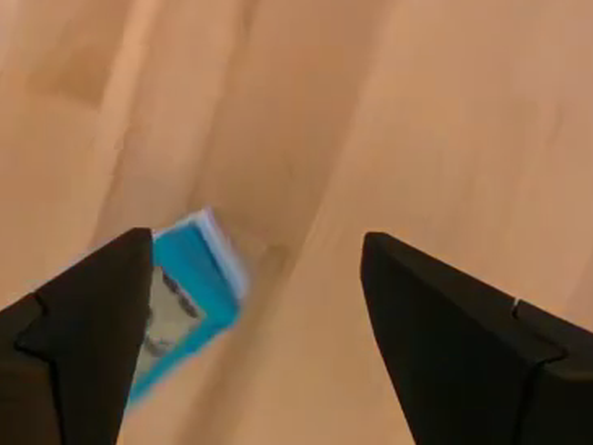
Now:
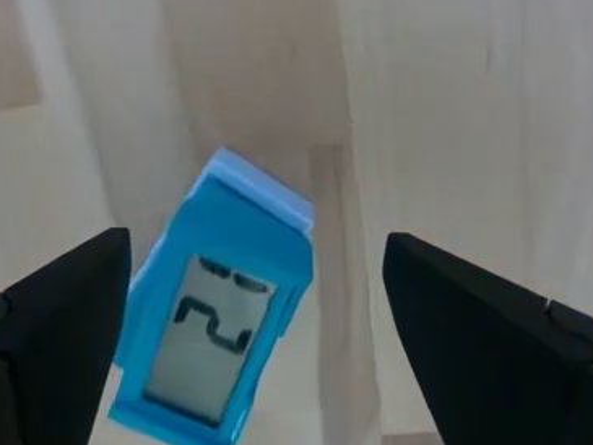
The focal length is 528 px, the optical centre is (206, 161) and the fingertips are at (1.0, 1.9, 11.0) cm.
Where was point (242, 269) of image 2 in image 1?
[188, 292]
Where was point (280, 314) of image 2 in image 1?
[199, 337]
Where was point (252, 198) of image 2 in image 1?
[211, 249]
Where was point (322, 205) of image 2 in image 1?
[258, 283]
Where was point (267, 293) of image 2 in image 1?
[196, 318]
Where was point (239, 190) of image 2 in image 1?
[206, 240]
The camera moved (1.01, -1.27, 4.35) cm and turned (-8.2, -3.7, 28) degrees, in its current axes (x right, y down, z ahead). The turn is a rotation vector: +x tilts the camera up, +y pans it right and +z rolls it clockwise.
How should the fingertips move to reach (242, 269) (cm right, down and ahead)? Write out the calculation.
Match in image 1: (188, 292)
Lens distortion: small
Without the rotation = (188, 292) rotated by (8.2, 3.7, -28) degrees = (265, 202)
Parallax in y = 202 − 269 = -67 px
Pixels from centre = 202 − 161 = 41 px
Depth = (focal length × move down − pixels from centre × move ahead) / parallax = (528 × (-1.27) − 41 × 4.35) / (-67) = (-670.56 − 178.35) / (-67) = -848.91 / (-67) = 12.7 cm
Right of the camera = (x − centre x) × depth / focal length = (242 − 206) × 12.7 / 528 = 0.9 cm
Down from the camera = (y − centre y) × depth / focal length = (269 − 161) × 12.7 / 528 = 2.6 cm
Offset = (right, down, depth) − fingertips = (0.9, 2.6, 12.7) − (1.0, 1.9, 11.0) = (-0.1, 0.7, 1.7) cm
Between the fingers? maybe
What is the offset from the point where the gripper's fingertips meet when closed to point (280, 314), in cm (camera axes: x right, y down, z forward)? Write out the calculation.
Match in image 1: (199, 337)
Lens distortion: small
Without the rotation = (199, 337) rotated by (8.2, 3.7, -28) degrees = (295, 235)
Parallax in y = 235 − 314 = -79 px
Pixels from centre = 235 − 161 = 74 px
Depth = (focal length × move down − pixels from centre × move ahead) / parallax = (528 × (-1.27) − 74 × 4.35) / (-79) = (-670.56 − 321.9) / (-79) = -992.46 / (-79) = 12.6 cm
Right of the camera = (x − centre x) × depth / focal length = (280 − 206) × 12.6 / 528 = 1.8 cm
Down from the camera = (y − centre y) × depth / focal length = (314 − 161) × 12.6 / 528 = 3.7 cm
Offset = (right, down, depth) − fingertips = (1.8, 3.7, 12.6) − (1.0, 1.9, 11.0) = (0.8, 1.8, 1.6) cm
Between the fingers? no
